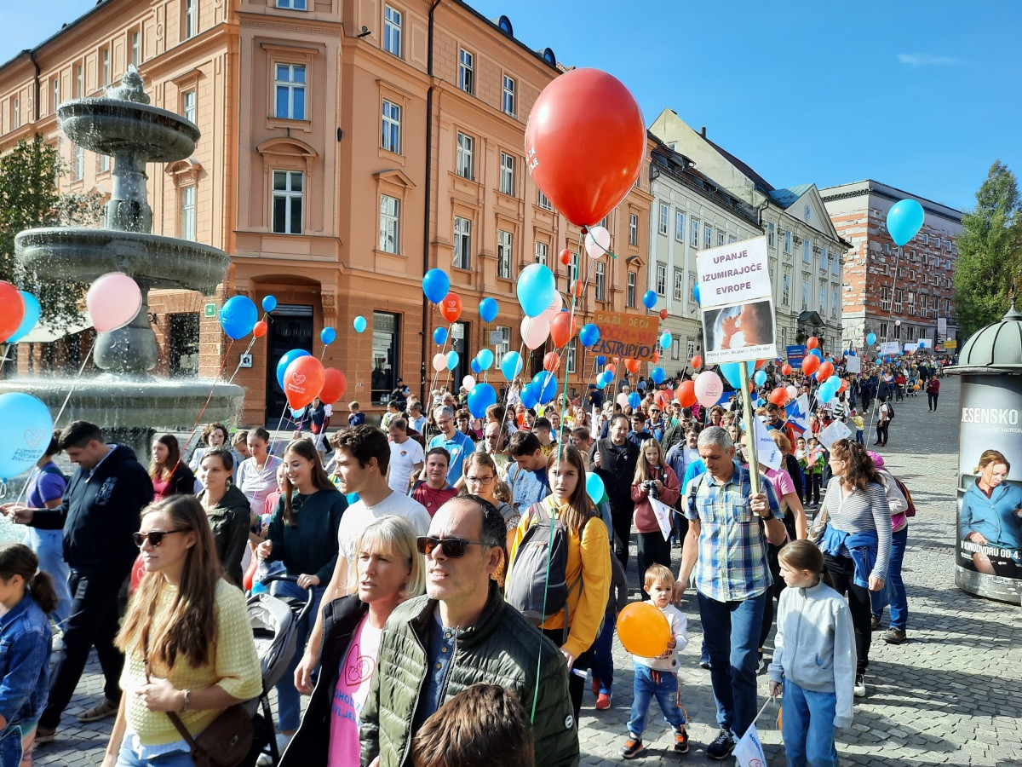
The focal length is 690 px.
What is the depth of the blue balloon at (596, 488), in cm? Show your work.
Edges: (594, 472), (596, 504)
Actual size ≈ 21.8 cm
Size in pixels = √((596 − 594)² + (504 − 472)²) = 32 px
Depth = focal length × actual size ÷ size in pixels = 690 × 21.8 ÷ 32 = 470.1 cm
